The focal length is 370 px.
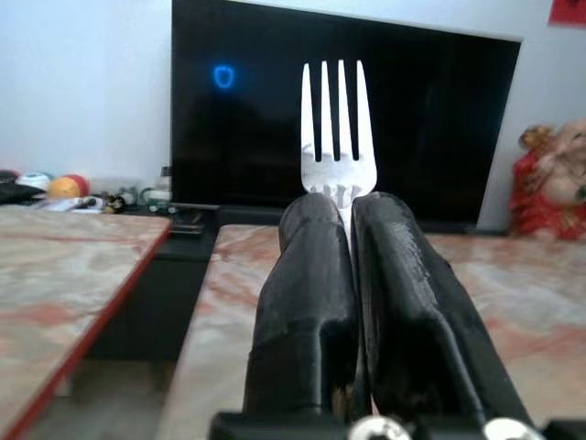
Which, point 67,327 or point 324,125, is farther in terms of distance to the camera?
point 67,327

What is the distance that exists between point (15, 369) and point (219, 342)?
175mm

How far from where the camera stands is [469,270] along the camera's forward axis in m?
0.63

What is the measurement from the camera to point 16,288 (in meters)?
0.44

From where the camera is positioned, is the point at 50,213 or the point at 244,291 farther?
the point at 50,213

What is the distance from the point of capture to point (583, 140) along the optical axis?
1.13m

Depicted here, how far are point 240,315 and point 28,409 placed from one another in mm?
206

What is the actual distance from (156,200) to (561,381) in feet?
3.84

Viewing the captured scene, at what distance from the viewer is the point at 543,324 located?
470mm

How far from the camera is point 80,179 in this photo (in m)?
1.24

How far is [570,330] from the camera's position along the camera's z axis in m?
0.47

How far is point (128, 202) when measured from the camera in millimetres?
1258

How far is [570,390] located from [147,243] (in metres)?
0.58

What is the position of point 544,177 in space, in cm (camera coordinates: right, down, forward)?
(81.3, -13.7, 119.1)

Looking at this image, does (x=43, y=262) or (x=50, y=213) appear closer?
(x=43, y=262)

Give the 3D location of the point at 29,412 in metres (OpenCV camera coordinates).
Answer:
(-0.202, 0.147, 0.280)

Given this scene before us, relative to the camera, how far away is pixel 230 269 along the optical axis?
0.54 metres

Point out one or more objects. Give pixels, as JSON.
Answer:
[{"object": "black TV screen", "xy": [403, 120]}]
